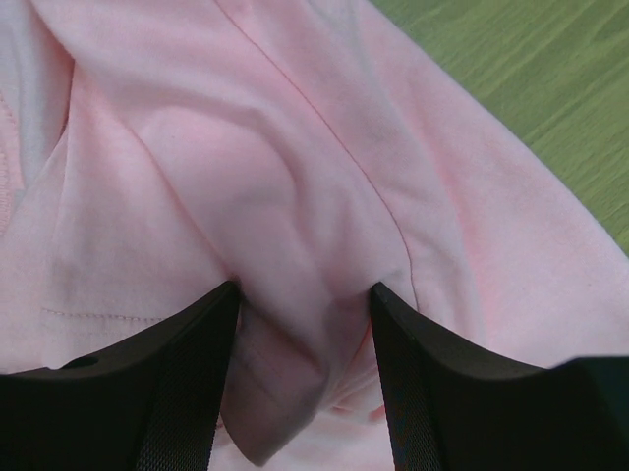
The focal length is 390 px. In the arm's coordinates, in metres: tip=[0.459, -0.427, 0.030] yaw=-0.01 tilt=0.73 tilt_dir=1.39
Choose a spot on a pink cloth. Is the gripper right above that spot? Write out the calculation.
Pink cloth: pixel (278, 146)
Where the gripper would land: (300, 288)
Offset right in the picture ≈ -0.008 m
Offset up in the picture ≈ 0.053 m
Picture right, in the arm's axes = (cos(yaw), sin(yaw)) = (cos(-0.01), sin(-0.01)) = (1.000, -0.010)
Picture up, in the arm's axes = (-sin(yaw), cos(yaw)) = (0.010, 1.000)
Move = offset right × picture right + offset up × picture up = -0.008 × (1.000, -0.010) + 0.053 × (0.010, 1.000) = (-0.007, 0.053) m
Goal = tip + move = (0.459, -0.427) + (-0.007, 0.053) = (0.452, -0.374) m
Length of the move = √((-0.007)² + 0.053²) = 0.053 m
Lined up (within 0.02 m)? 0.053 ≥ 0.02, so no
